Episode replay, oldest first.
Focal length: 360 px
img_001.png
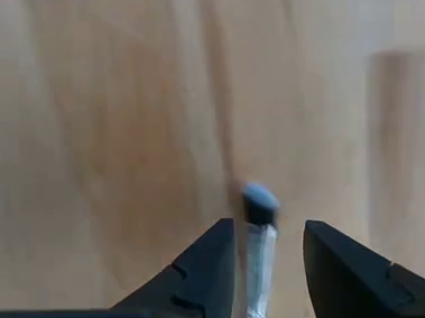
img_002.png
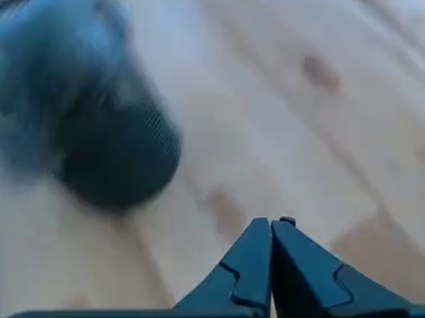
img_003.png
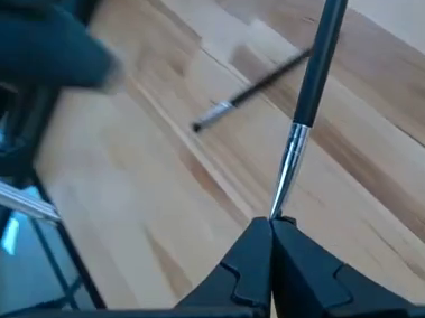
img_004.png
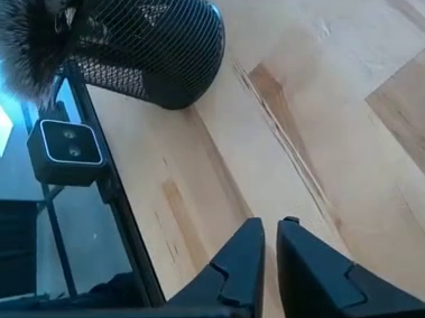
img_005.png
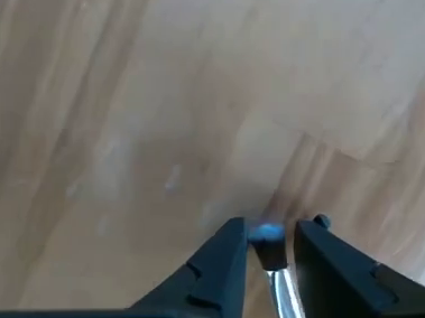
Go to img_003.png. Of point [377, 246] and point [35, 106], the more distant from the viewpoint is point [35, 106].
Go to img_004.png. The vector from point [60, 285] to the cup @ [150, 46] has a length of 2161 mm.
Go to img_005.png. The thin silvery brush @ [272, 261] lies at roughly 103 mm from the camera.
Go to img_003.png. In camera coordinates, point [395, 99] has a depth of 228 mm.
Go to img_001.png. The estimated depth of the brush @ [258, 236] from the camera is 119 mm.
